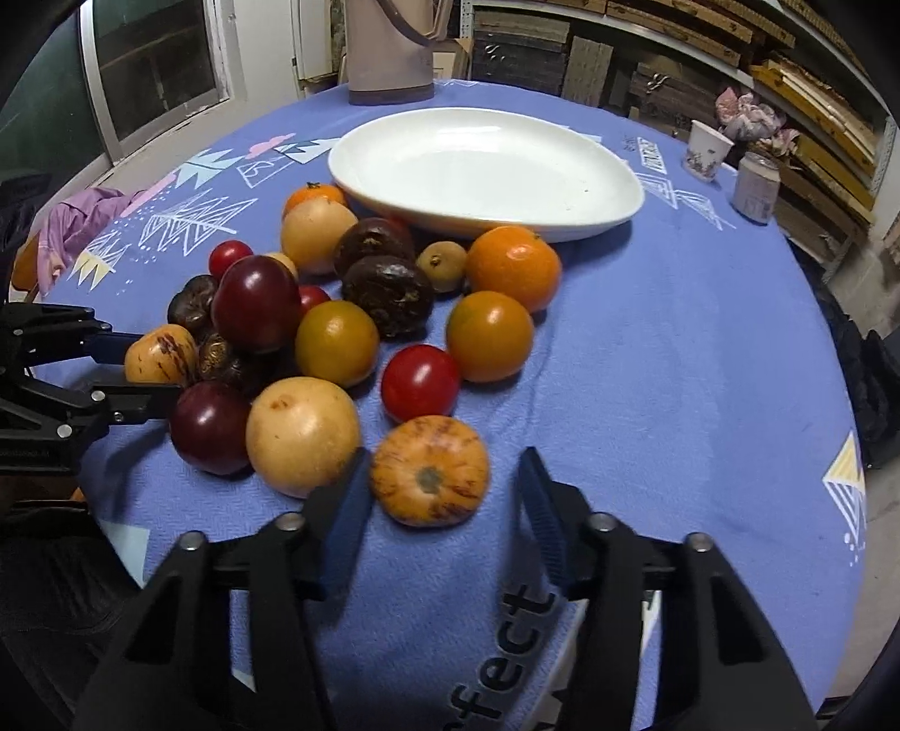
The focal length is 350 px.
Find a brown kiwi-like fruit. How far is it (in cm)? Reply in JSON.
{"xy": [442, 265], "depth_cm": 16.8}
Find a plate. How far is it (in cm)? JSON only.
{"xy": [484, 169], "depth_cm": 26.5}
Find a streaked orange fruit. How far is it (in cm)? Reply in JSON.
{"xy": [431, 470], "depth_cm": 10.4}
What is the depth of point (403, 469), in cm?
10.5
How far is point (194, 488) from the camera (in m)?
0.116
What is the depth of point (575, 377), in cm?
15.6
